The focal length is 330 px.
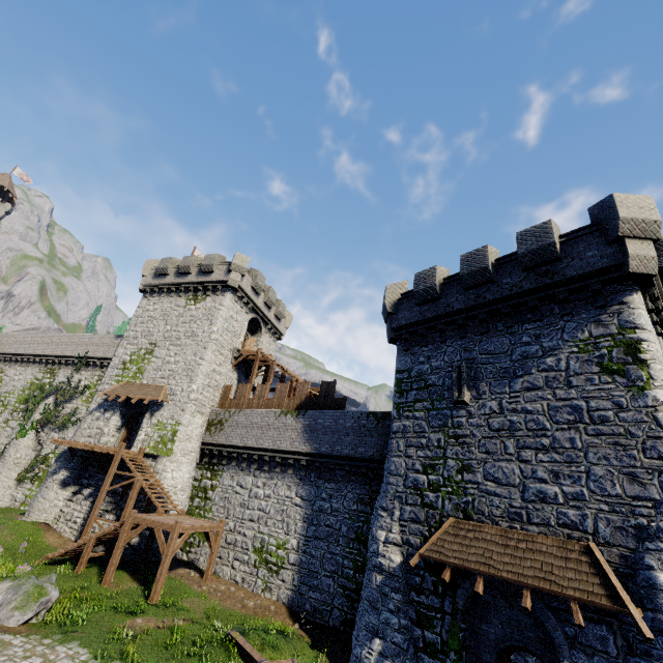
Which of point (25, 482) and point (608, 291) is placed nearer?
point (608, 291)

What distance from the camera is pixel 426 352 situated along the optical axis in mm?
16219

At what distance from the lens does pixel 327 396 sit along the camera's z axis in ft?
71.4

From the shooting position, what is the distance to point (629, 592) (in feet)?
27.8

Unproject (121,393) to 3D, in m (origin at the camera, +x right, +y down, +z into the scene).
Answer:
(-16.20, 4.76, 25.59)

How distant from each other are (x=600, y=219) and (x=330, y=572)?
64.1 ft

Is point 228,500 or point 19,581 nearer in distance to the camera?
point 19,581

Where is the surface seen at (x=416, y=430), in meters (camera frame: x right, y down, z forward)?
(3.82, 4.43, 14.83)

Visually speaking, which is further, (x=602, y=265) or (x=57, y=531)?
(x=57, y=531)

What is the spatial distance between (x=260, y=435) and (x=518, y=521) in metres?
15.9

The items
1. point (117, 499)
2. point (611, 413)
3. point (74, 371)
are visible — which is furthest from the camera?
point (74, 371)

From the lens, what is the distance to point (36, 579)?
13445 mm

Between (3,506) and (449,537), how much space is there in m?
36.5

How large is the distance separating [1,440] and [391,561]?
1537 inches

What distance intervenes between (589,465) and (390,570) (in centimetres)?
813

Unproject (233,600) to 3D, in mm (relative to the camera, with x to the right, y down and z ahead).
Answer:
(-5039, 13837, 17062)

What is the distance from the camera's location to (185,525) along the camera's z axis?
654 inches

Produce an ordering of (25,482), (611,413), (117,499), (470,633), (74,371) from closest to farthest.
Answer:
(611,413) < (470,633) < (117,499) < (25,482) < (74,371)

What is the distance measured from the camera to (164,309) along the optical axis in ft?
97.5

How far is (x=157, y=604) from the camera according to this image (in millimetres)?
15047

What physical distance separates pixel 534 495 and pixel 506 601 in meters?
3.38

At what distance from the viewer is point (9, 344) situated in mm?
38000

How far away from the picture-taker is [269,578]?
18062 mm
